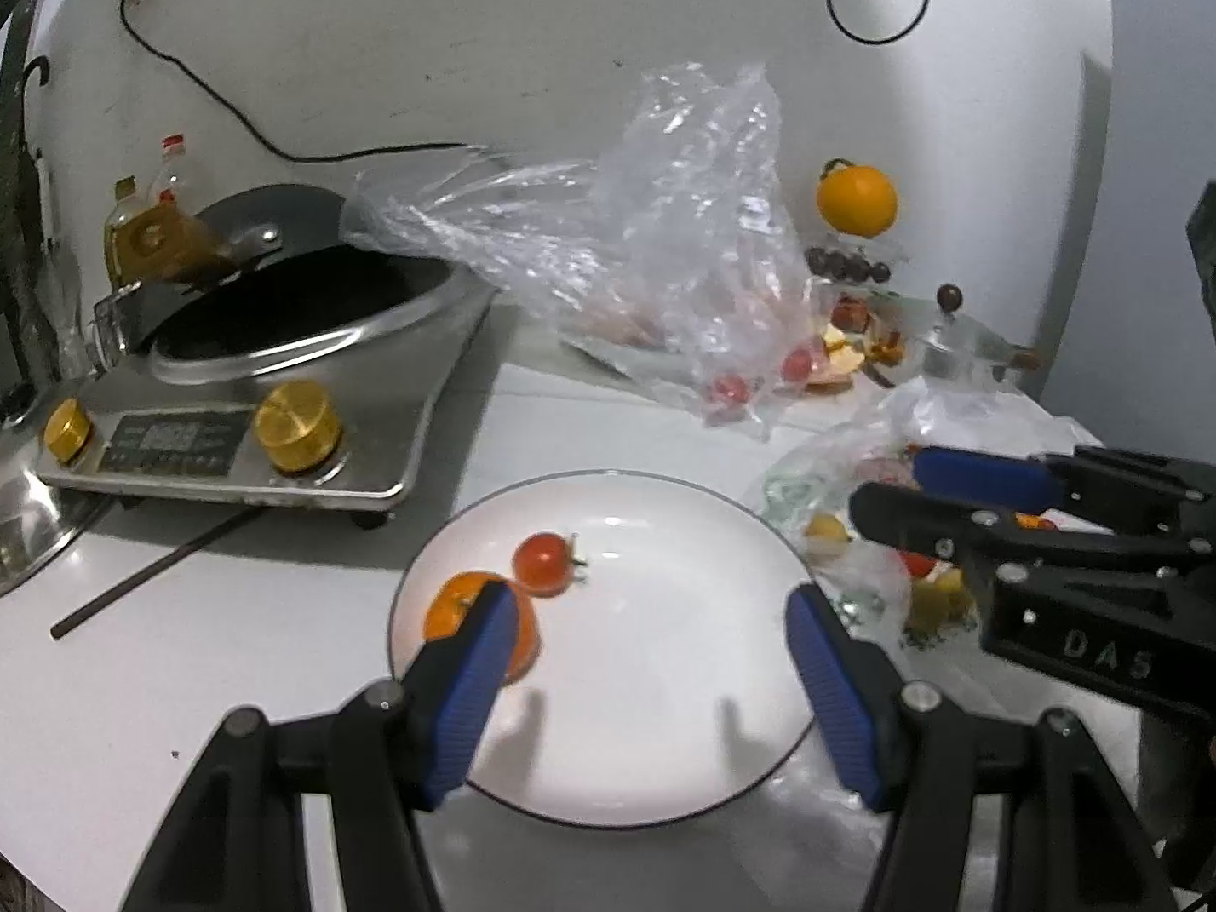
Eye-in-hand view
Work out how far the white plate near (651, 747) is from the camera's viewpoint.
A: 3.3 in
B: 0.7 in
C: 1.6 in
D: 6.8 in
D
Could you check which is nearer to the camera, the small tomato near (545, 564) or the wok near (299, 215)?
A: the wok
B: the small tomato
B
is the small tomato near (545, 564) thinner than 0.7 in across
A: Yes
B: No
B
